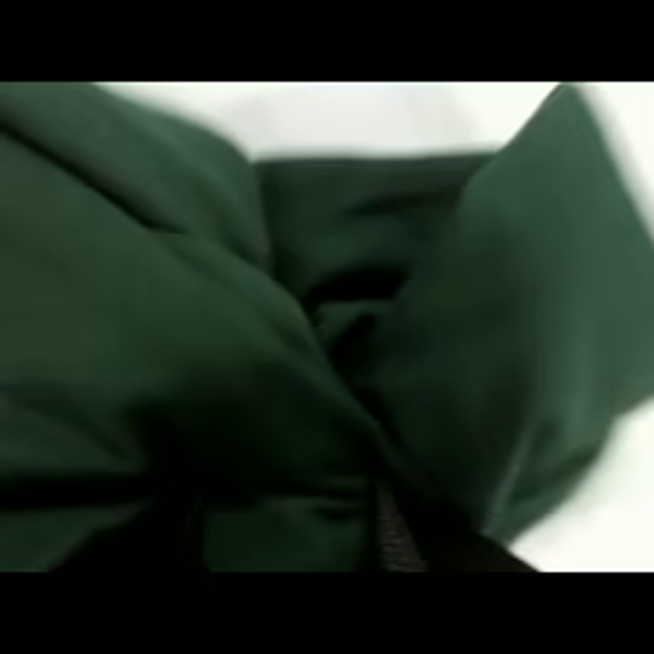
Operator: If I'm looking through this camera, how far away is point (x=605, y=553)?
Robot: 22.9 cm
Operator: Work out how far point (x=635, y=515) is from point (x=632, y=471).
Robot: 1.5 cm
Operator: Tell me how far into the scene point (x=626, y=500) sits, measured from the camera.
Robot: 22.9 cm
